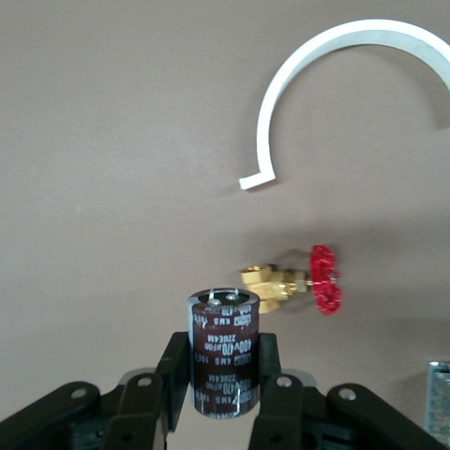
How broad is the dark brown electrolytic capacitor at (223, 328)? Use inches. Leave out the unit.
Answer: 1.1
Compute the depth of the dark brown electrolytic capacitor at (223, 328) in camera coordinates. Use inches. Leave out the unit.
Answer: 5.4
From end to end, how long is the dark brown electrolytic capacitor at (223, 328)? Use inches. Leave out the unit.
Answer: 2.0
